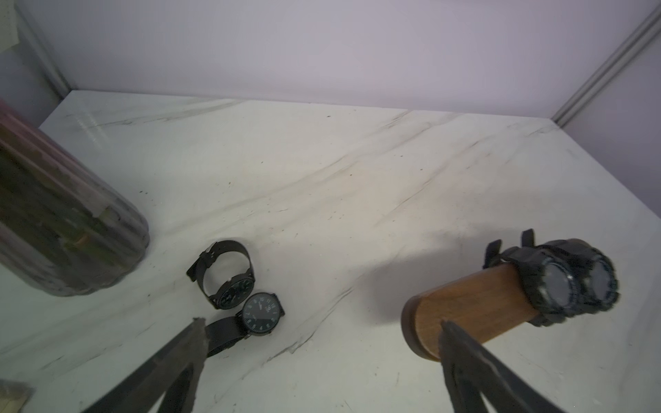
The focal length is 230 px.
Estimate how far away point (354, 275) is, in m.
0.30
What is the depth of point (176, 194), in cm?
33.1
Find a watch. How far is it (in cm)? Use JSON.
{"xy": [235, 288], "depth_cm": 24.2}
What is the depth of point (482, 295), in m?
0.21
